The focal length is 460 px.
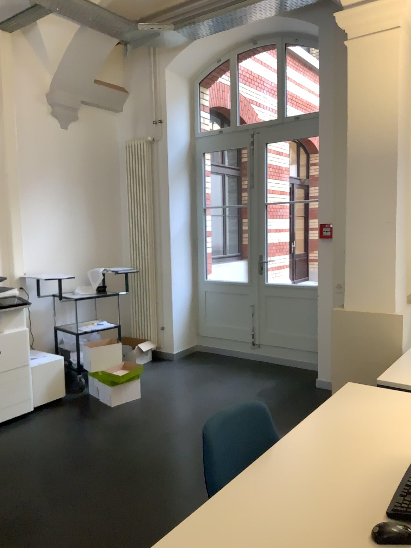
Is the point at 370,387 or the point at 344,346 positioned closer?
the point at 370,387

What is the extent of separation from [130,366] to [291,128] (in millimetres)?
2790

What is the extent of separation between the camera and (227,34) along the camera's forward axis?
4312 millimetres

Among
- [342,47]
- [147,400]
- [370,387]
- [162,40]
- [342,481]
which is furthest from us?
[162,40]

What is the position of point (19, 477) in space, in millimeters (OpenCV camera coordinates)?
(-1167, 1318, 2889)

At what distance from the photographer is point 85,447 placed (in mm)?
3268

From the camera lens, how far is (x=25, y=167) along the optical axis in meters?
4.79

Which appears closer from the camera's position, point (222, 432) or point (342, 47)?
point (222, 432)

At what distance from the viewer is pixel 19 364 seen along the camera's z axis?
3805 mm

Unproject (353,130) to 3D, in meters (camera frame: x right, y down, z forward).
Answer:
(1.01, -0.93, 3.11)

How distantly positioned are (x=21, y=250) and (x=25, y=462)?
229 centimetres

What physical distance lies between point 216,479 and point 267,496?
239mm

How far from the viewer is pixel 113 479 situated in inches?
112

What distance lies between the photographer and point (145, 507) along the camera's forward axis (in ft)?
8.41

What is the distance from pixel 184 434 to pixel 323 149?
2.46 metres

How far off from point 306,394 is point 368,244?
1738 millimetres

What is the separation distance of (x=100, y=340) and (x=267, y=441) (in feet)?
9.67

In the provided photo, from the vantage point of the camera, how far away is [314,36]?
13.3 feet

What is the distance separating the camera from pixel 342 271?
3.21 m

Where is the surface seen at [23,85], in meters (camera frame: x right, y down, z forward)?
(-1.84, -1.85, 4.66)

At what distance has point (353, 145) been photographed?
3.12 meters

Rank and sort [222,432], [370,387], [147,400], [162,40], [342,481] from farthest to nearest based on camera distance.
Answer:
1. [162,40]
2. [147,400]
3. [370,387]
4. [222,432]
5. [342,481]

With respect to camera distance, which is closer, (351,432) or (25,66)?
(351,432)
